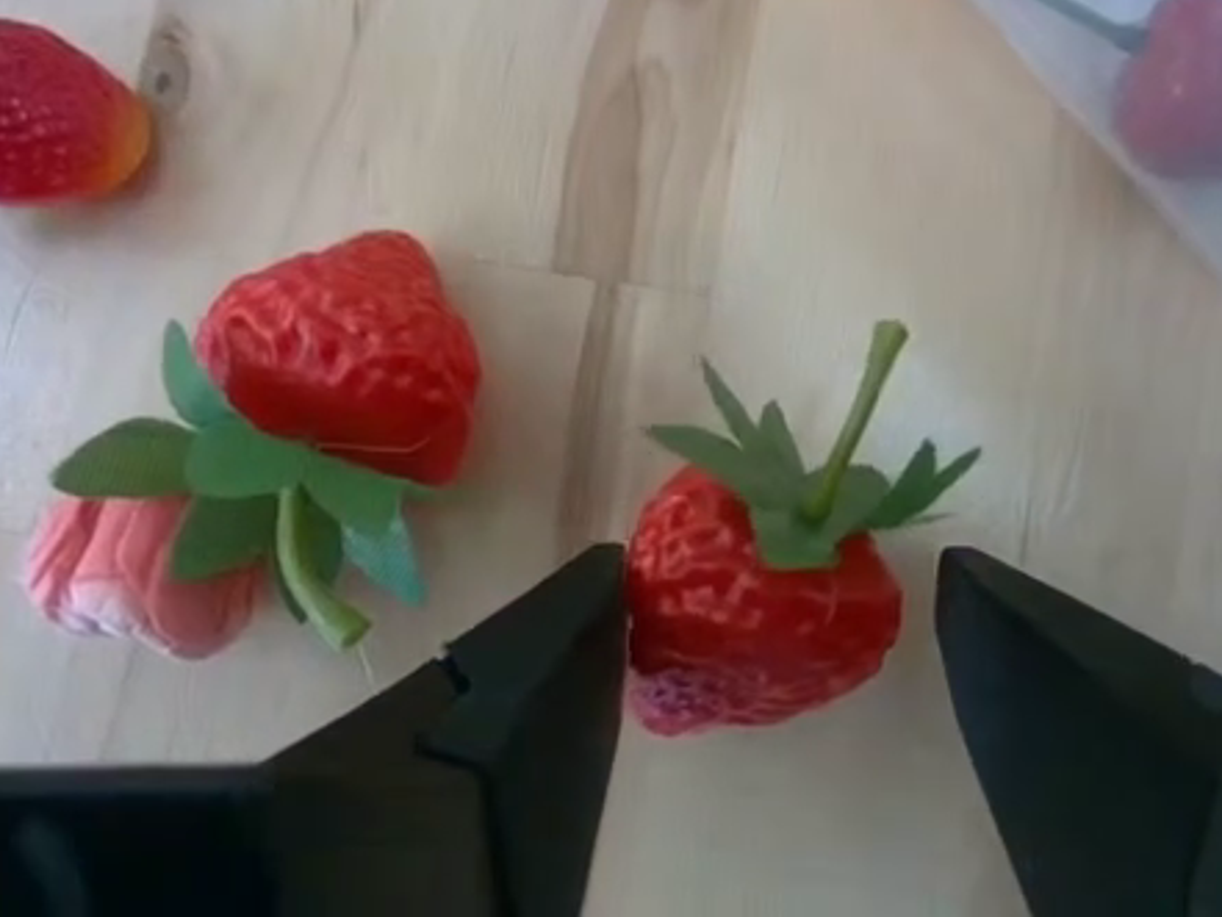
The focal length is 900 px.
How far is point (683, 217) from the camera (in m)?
0.127
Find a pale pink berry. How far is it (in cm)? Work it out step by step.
Position in the image: (114, 572)
Opposite edges: (130, 637), (163, 500)
Apparent span = √((163 - 130)² + (637 - 500)²) = 141 px
True span ≈ 1.6 cm
Distance from the camera = focal length × true span / apparent span = 900 × 1.6 / 141 = 10.2 cm
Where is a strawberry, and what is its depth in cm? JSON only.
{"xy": [763, 585], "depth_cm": 9.6}
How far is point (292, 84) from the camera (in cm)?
13.0
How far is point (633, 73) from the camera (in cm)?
12.9
